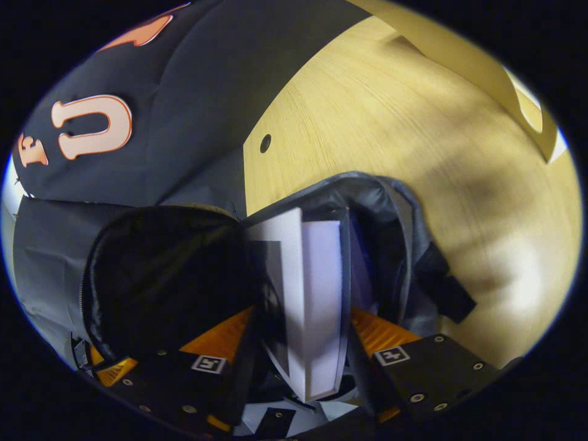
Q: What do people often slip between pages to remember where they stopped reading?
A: A bookmark
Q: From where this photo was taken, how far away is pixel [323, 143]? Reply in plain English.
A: The z-distance from the camera to pixel [323, 143] is 28.2 cm.
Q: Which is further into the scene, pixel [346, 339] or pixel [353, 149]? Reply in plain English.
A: Comparing how far pixel [346, 339] and pixel [353, 149] are from the camera, the farther is pixel [353, 149].
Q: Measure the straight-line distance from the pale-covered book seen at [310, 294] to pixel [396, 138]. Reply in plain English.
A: The straight-line distance between the pale-covered book seen at [310, 294] and pixel [396, 138] is 19.9 cm.
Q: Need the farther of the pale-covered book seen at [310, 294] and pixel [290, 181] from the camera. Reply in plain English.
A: Of the pair the pale-covered book seen at [310, 294] and pixel [290, 181], the one farther out is pixel [290, 181].
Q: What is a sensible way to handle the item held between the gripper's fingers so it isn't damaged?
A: Grip it firmly but gently
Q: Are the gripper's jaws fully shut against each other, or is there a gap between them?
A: There is a gap between them
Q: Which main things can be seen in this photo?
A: A white book-like item, an open dark bag, a light wooden surface, black material with letters on it, and a gripper with black and orange parts.
